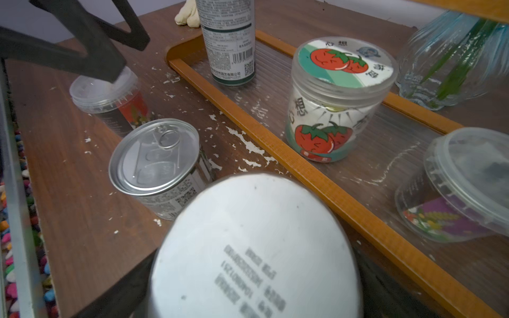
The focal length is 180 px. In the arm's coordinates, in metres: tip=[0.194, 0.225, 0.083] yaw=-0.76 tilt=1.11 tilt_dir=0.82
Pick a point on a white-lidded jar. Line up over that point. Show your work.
White-lidded jar: at (256, 248)
Spot straight below the gripper: (256, 256)
Error right in the image ≈ 0.001 m
Error up in the image ≈ -0.003 m
Image right, in the arm's axes = (cos(yaw), sin(yaw)) = (cos(-0.76), sin(-0.76)) = (0.725, -0.689)
Image up, in the arm's axes = (-sin(yaw), cos(yaw)) = (0.689, 0.725)
Move = error right × image right + error up × image up = 0.001 × (0.725, -0.689) + (-0.003) × (0.689, 0.725) = (-0.001, -0.003) m
Target = tip + move = (0.194, 0.225) + (-0.001, -0.003) = (0.193, 0.222) m
Length of the move = √((-0.001)² + (-0.003)²) = 0.003 m
Lined up before moving (within 0.02 m)? 0.003 < 0.02, so yes
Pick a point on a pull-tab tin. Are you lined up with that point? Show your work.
Pull-tab tin: at (154, 162)
Spot straight below the gripper: (256, 256)
Error right in the image ≈ -0.085 m
Error up in the image ≈ 0.068 m
Image right, in the arm's axes = (cos(yaw), sin(yaw)) = (cos(-0.76), sin(-0.76)) = (0.725, -0.689)
Image up, in the arm's axes = (-sin(yaw), cos(yaw)) = (0.689, 0.725)
Move = error right × image right + error up × image up = -0.085 × (0.725, -0.689) + 0.068 × (0.689, 0.725) = (-0.015, 0.108) m
Target = tip + move = (0.194, 0.225) + (-0.015, 0.108) = (0.179, 0.333) m
Length of the move = √((-0.015)² + 0.108²) = 0.109 m
Lined up (within 0.02 m)? 0.109 ≥ 0.02, so no
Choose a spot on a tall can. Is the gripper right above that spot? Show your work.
Tall can: at (228, 41)
Spot straight below the gripper: (256, 256)
Error right in the image ≈ -0.035 m
Error up in the image ≈ 0.224 m
Image right, in the arm's axes = (cos(yaw), sin(yaw)) = (cos(-0.76), sin(-0.76)) = (0.725, -0.689)
Image up, in the arm's axes = (-sin(yaw), cos(yaw)) = (0.689, 0.725)
Move = error right × image right + error up × image up = -0.035 × (0.725, -0.689) + 0.224 × (0.689, 0.725) = (0.129, 0.187) m
Target = tip + move = (0.194, 0.225) + (0.129, 0.187) = (0.323, 0.412) m
Length of the move = √(0.129² + 0.187²) = 0.227 m
Lined up (within 0.02 m)? 0.227 ≥ 0.02, so no
